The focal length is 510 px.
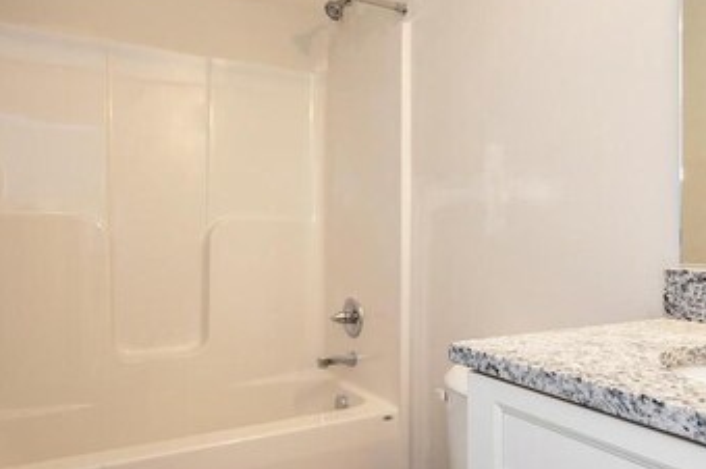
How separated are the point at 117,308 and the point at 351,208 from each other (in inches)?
39.6

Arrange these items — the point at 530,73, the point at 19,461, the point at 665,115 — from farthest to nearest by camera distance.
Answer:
1. the point at 19,461
2. the point at 530,73
3. the point at 665,115

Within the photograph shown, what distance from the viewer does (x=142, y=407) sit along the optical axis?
2.05 metres

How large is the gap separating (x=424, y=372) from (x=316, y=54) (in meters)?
1.56

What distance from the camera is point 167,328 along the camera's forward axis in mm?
2145

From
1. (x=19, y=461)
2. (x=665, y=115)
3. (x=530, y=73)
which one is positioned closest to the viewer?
(x=665, y=115)

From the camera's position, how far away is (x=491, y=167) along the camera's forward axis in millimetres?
1461

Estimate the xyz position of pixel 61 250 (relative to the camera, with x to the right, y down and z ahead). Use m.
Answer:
(-1.07, 0.07, 2.01)

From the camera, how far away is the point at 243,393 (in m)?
2.20

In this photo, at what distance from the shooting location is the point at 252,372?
7.36 ft

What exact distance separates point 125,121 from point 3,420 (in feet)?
3.84

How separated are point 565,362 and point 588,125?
0.75m

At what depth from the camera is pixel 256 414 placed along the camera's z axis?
7.20ft

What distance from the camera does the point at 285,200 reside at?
240 centimetres

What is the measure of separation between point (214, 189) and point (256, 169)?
0.21m

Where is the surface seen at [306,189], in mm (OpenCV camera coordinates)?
(-202, -194, 2452)

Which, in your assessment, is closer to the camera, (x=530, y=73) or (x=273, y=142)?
(x=530, y=73)

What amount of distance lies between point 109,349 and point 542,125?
5.78 feet

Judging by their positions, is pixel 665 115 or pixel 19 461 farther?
pixel 19 461

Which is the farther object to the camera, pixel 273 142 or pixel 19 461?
pixel 273 142

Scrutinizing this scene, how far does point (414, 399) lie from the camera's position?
177 cm

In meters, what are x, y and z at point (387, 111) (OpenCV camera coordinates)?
(0.14, -0.45, 1.95)

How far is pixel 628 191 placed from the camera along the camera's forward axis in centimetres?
108
